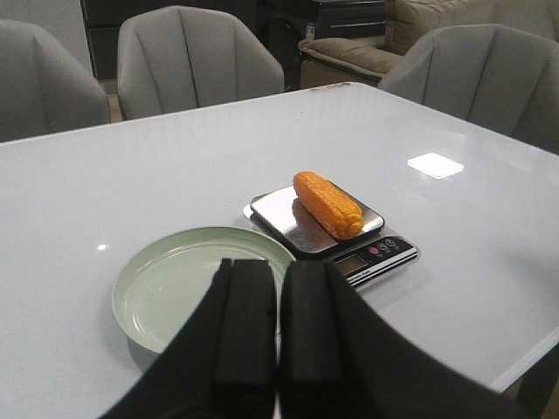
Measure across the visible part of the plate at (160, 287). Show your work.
Actual size ≈ 19.4 cm
Edge pixels: (115, 317), (275, 241)
Apparent size = √((275 − 115)² + (317 − 241)²) = 177 px
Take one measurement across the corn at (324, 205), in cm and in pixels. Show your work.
Actual size ≈ 4.5 cm
Edge pixels: (314, 216), (340, 190)
Apparent size = √((340 − 314)² + (216 − 190)²) = 37 px
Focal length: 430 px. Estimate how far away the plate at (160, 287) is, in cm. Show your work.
Depth = focal length × actual size ÷ apparent size = 430 × 19.4 ÷ 177 = 47.1 cm
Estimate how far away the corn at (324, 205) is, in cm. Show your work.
Depth = focal length × actual size ÷ apparent size = 430 × 4.5 ÷ 37 = 52.3 cm
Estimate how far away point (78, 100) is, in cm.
101.6
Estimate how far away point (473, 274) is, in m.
0.525
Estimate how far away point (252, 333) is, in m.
0.082
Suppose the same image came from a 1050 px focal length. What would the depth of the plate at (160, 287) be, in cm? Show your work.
Depth = focal length × actual size ÷ apparent size = 1050 × 19.4 ÷ 177 = 115.1 cm
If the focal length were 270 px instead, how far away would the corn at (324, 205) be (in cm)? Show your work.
Depth = focal length × actual size ÷ apparent size = 270 × 4.5 ÷ 37 = 32.8 cm
